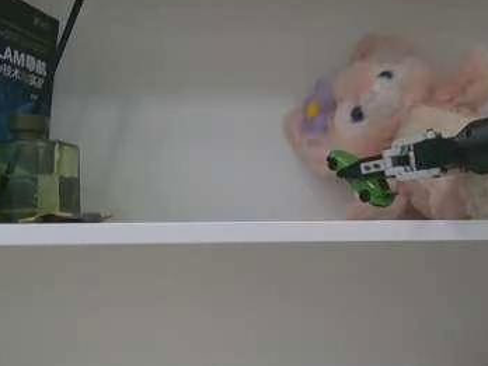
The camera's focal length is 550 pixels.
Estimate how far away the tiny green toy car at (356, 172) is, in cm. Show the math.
Physical size ≈ 7.8 cm
Edges: (334, 151), (389, 205)
Apparent size = √((389 − 334)² + (205 − 151)²) = 77 px
Distance from the camera = focal length × physical size ÷ apparent size = 550 × 7.8 ÷ 77 = 55.7 cm
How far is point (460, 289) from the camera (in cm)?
74.2
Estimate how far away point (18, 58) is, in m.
0.627
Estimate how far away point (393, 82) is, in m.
0.647
